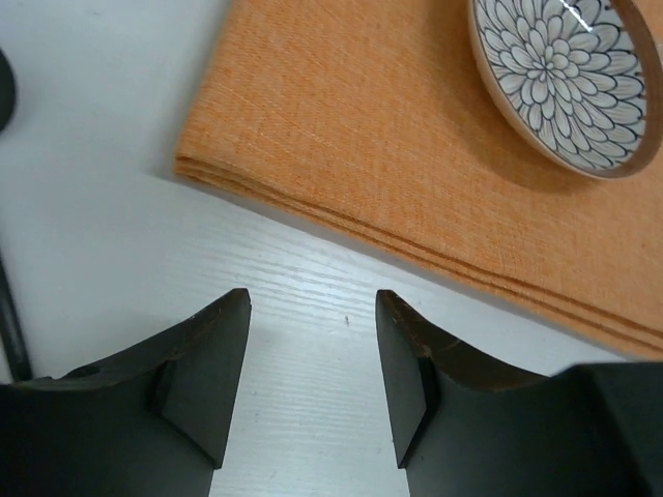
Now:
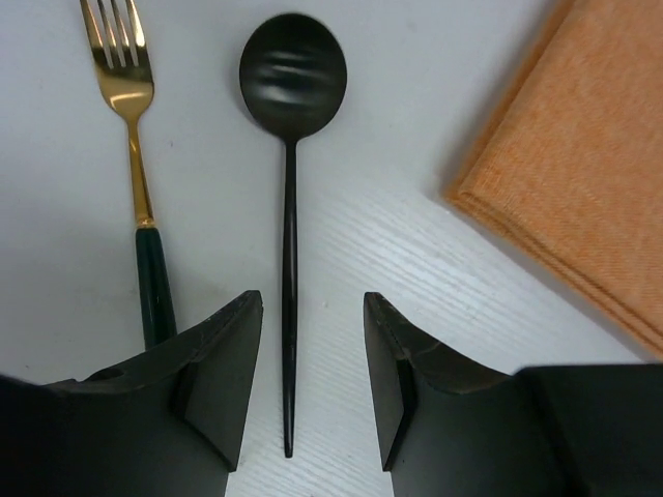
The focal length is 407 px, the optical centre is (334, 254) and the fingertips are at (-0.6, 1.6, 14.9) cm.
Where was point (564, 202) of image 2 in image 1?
[289, 148]
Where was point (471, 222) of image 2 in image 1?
[212, 190]
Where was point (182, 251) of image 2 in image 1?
out of view
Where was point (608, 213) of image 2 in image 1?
[340, 151]
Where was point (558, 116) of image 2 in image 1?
[257, 70]
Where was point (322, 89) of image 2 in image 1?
out of view
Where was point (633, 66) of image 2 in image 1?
[324, 23]
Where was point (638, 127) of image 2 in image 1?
[348, 74]
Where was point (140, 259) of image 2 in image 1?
out of view
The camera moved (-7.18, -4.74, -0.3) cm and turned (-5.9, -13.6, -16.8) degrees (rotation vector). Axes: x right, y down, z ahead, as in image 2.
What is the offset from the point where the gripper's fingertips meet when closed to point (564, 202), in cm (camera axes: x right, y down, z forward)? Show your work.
Same point in image 1: (289, 148)
Lens distortion: small
With the camera's turn undone = (289, 148) rotated by (5.9, 13.6, 16.8) degrees = (425, 106)
Shift in x = 425 - 564 = -139 px
Pixels from centre = 425 - 334 = 91 px
Depth = (focal length × move right - pixels from centre × move ahead) / shift = (407 × (-7.18) - 91 × (-0.3)) / (-139) = (-2922.26 - (-27.3)) / (-139) = -2894.96 / (-139) = 20.8 cm
Right of the camera ≈ 11.9 cm
Down from the camera ≈ -2.7 cm
Offset = (right, down, depth) - fingertips = (11.9, -2.7, 20.8) - (-0.6, 1.6, 14.9) = (12.5, -4.3, 5.9) cm
Between the fingers? no
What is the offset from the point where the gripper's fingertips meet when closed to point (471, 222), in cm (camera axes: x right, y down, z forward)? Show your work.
Same point in image 1: (212, 190)
Lens distortion: small
With the camera's turn undone = (212, 190) rotated by (5.9, 13.6, 16.8) degrees = (338, 131)
Shift in x = 338 - 471 = -133 px
Pixels from centre = 338 - 334 = 4 px
Depth = (focal length × move right - pixels from centre × move ahead) / shift = (407 × (-7.18) - 4 × (-0.3)) / (-133) = (-2922.26 - (-1.2)) / (-133) = -2921.06 / (-133) = 22.0 cm
Right of the camera = (x - centre x) × depth / focal length = (471 - 334) × 22.0 / 407 = 7.4 cm
Down from the camera = (y - centre y) × depth / focal length = (222 - 254) × 22.0 / 407 = -1.7 cm
Offset = (right, down, depth) - fingertips = (7.4, -1.7, 22.0) - (-0.6, 1.6, 14.9) = (8.0, -3.3, 7.1) cm
Between the fingers? no
